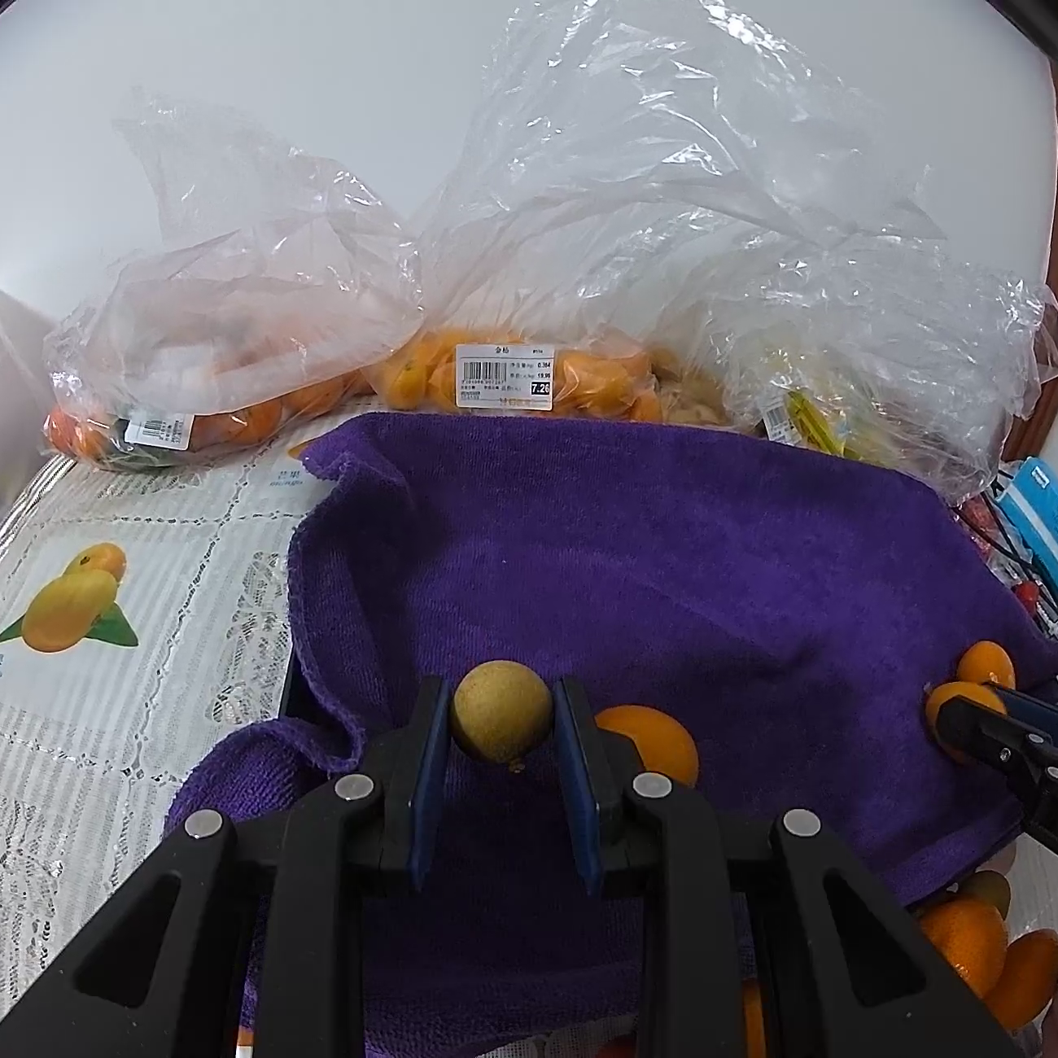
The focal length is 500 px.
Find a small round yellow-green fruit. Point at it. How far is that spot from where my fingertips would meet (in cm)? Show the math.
Where the fingertips would meet: pixel (499, 694), depth: about 13.1 cm
Small round yellow-green fruit: pixel (502, 710), depth: about 10.6 cm
Ahead = object depth - fingertip depth = 10.6 - 13.1 = -2.5 cm
Right of the fingertips: about 0.1 cm
Down from the fingertips: about -0.3 cm
Distance = sqrt(ahead^2 + right^2 + down^2) = sqrt((-2.5)^2 + 0.1^2 + (-0.3)^2) = 2.5 cm
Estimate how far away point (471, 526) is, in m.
0.203
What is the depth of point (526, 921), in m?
0.102
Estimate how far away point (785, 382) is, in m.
0.227
